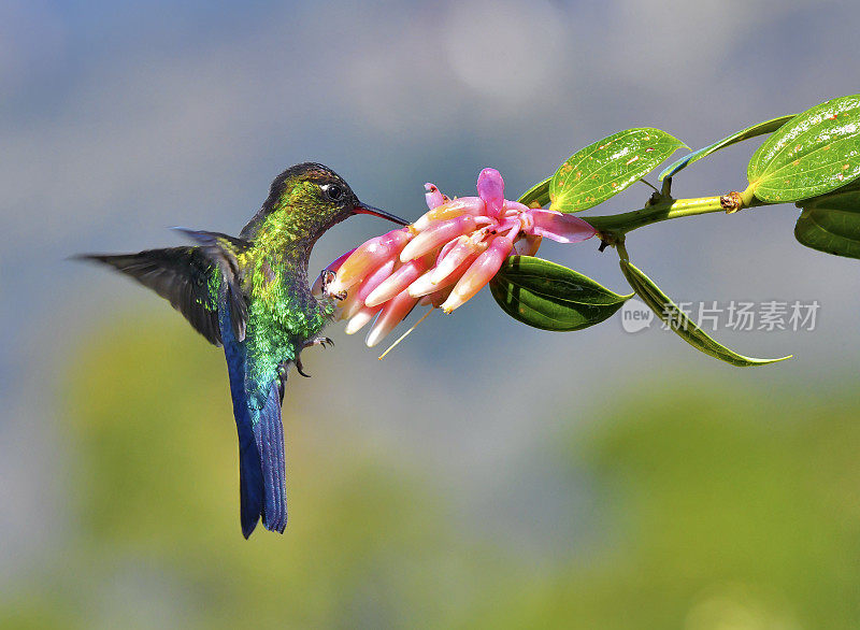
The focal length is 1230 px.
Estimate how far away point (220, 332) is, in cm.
30.4
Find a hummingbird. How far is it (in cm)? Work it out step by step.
Position in the image: (256, 314)
Endpoints: (243, 533), (278, 175)
Span in the image = √((278 - 243)² + (533 - 175)²) = 360 px
Real span ≈ 8.5 cm
Distance = focal length × real span / span in the image = 1230 × 8.5 / 360 = 29.0 cm
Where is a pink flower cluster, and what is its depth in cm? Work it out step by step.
Position in the image: (441, 255)
Endpoints: (331, 296), (574, 216)
Span in the image = √((574 - 331)² + (296 - 216)²) = 256 px
Real span ≈ 5.8 cm
Distance = focal length × real span / span in the image = 1230 × 5.8 / 256 = 27.9 cm
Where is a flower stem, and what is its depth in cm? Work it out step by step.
Position in the image: (660, 214)
Endpoints: (591, 225), (763, 203)
Span in the image = √((763 - 591)² + (225 - 203)²) = 173 px
Real span ≈ 3.8 cm
Distance = focal length × real span / span in the image = 1230 × 3.8 / 173 = 27.0 cm
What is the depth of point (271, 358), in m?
0.302
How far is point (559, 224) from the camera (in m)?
0.273
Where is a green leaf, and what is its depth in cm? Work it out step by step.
Position in the image: (683, 320)
Endpoints: (622, 271), (764, 363)
Span in the image = √((764 - 622)² + (363 - 271)²) = 169 px
Real span ≈ 3.8 cm
Distance = focal length × real span / span in the image = 1230 × 3.8 / 169 = 27.7 cm
